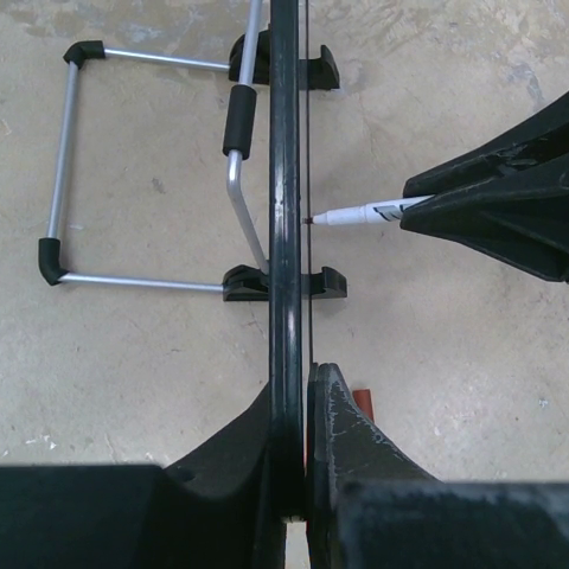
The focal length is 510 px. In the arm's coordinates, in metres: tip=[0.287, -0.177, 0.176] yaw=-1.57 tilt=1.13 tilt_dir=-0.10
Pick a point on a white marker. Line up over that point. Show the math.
White marker: at (381, 212)
Where the gripper would land: (262, 402)
Gap right in the picture ≈ 0.045 m
Gap up in the picture ≈ 0.085 m
Picture right, in the arm's axes = (cos(yaw), sin(yaw)) = (cos(-1.57), sin(-1.57)) = (0.001, -1.000)
Picture up, in the arm's axes = (-sin(yaw), cos(yaw)) = (1.000, 0.001)
Move = gap right × picture right + gap up × picture up = 0.045 × (0.001, -1.000) + 0.085 × (1.000, 0.001) = (0.085, -0.045) m
Goal = tip + move = (0.287, -0.177) + (0.085, -0.045) = (0.372, -0.222) m
Length of the move = √(0.085² + (-0.045)²) = 0.096 m
Already lined up (within 0.02 m)? 0.096 ≥ 0.02, so no
